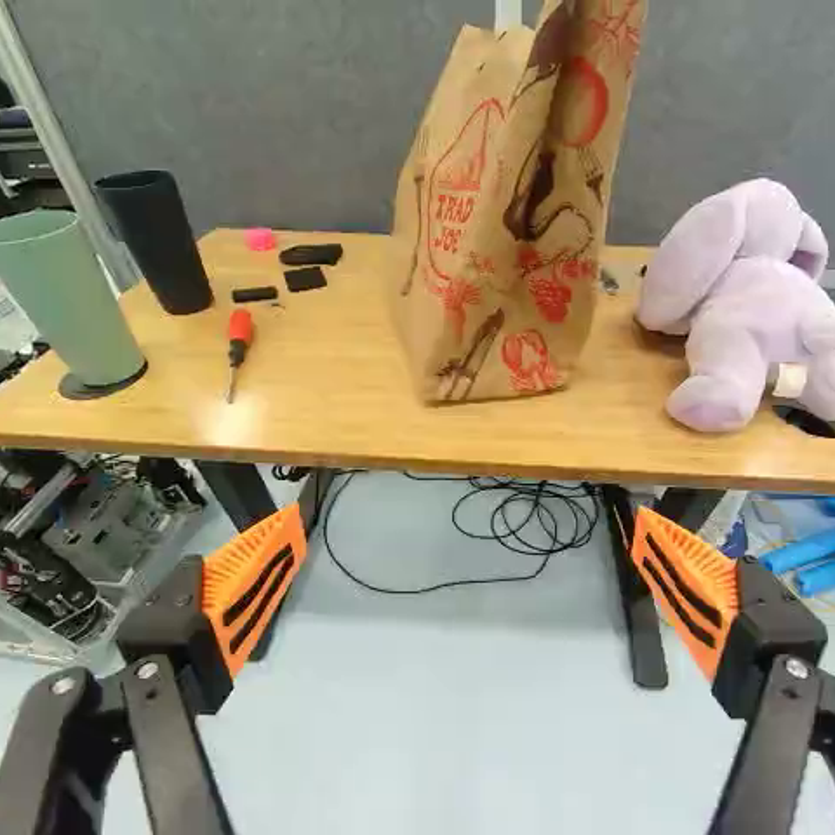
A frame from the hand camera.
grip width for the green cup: 84 millimeters.
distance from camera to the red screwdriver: 535 millimeters.
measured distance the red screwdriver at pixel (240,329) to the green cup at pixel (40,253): 195 millimeters.
